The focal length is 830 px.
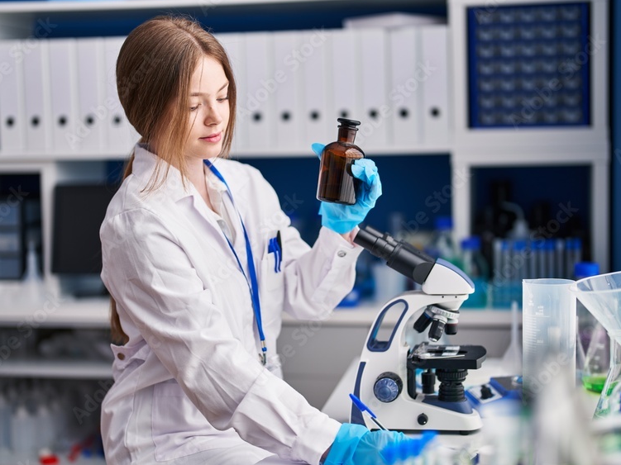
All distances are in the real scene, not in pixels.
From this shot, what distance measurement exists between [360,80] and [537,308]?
4.71 ft

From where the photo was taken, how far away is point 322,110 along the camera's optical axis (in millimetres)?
2675

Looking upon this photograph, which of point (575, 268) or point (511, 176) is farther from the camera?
point (511, 176)

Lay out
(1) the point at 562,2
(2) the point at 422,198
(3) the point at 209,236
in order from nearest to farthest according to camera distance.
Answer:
(3) the point at 209,236 < (1) the point at 562,2 < (2) the point at 422,198

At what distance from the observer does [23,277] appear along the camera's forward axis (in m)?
3.02

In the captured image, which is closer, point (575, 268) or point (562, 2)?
point (575, 268)

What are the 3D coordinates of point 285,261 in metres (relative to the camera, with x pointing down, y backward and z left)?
(0.07, -1.91, 0.06)

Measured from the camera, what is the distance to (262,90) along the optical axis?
8.89ft

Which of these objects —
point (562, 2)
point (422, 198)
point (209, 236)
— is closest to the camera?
point (209, 236)

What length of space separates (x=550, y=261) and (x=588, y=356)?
1.00m

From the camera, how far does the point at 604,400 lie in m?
1.21

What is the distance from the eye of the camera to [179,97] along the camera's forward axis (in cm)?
154

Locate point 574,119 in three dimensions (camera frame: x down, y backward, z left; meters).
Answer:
(-0.36, -2.57, -0.83)

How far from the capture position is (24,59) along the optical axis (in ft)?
9.29

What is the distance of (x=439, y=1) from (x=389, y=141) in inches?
20.4

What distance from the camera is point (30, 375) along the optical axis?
2.70 metres

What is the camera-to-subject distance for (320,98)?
267 centimetres

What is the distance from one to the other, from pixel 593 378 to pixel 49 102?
2.04 meters

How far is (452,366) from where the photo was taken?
1.48 meters

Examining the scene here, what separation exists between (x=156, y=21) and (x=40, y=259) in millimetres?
1730

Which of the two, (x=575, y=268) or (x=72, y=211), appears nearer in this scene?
(x=575, y=268)

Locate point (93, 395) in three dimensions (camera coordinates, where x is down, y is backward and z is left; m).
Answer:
(0.57, -2.92, 0.76)

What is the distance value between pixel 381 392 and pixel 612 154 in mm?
1441
